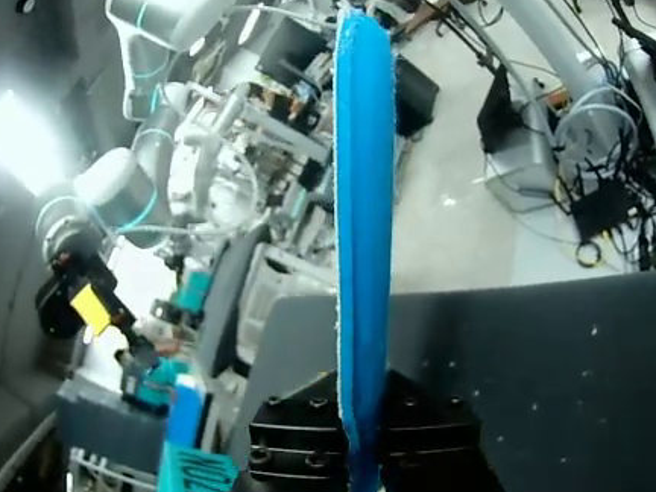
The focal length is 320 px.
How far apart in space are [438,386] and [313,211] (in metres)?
3.129

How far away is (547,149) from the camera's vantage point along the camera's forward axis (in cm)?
74.3

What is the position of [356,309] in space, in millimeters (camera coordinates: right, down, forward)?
(6, 14, 68)

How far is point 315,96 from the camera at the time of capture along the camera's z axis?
6.925 feet

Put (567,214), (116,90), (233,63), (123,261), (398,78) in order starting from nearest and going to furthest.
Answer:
(567,214), (398,78), (116,90), (123,261), (233,63)

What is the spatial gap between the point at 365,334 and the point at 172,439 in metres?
1.614

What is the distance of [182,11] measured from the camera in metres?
0.318

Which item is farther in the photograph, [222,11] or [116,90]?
[116,90]

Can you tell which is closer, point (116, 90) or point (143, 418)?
point (143, 418)

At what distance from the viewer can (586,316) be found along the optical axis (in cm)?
15.7

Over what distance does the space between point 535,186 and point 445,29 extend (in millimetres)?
2726

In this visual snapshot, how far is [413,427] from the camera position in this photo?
0.072 meters

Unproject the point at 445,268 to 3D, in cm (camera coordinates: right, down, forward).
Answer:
(50.6, 9.4, 132.0)

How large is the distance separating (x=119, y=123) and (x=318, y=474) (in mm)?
4835

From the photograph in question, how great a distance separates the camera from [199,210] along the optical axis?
1.457 metres

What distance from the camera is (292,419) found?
3.05 inches

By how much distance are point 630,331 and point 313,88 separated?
2289mm

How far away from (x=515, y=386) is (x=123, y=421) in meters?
1.832

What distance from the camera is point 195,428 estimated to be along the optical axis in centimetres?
119.9

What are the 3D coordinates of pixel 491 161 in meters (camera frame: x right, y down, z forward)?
(0.503, -0.270, 0.888)

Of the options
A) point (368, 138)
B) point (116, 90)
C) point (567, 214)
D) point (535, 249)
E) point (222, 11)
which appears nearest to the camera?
point (368, 138)

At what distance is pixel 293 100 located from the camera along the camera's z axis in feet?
7.715
